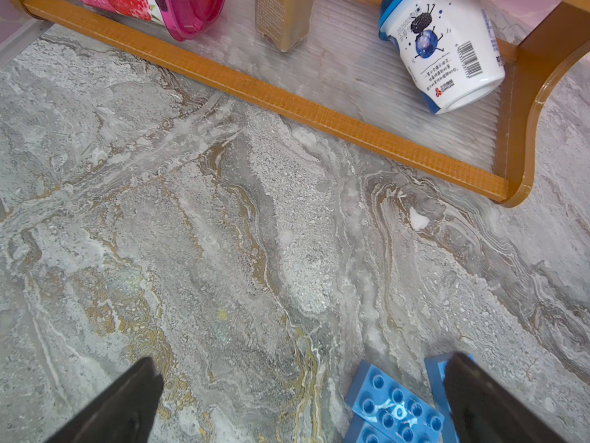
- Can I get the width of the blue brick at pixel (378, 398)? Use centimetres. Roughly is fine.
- 3 cm.
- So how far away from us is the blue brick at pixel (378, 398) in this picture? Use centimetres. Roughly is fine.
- 21 cm.
